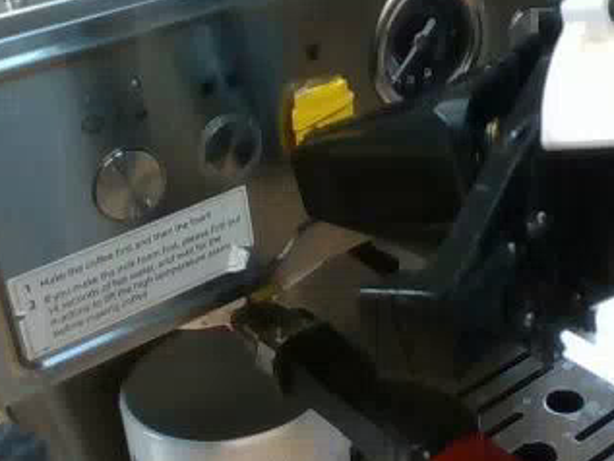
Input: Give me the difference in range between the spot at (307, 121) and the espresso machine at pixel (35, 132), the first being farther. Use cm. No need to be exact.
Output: 5 centimeters
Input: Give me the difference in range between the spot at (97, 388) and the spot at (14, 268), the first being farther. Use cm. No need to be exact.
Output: 16 centimeters
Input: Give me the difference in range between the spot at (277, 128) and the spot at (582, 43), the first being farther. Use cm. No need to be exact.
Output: 5 centimeters
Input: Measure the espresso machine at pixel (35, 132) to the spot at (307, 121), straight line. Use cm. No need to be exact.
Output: 8 centimeters
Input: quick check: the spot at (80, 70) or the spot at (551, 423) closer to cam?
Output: the spot at (80, 70)
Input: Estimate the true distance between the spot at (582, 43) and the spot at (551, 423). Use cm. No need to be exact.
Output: 30 centimeters
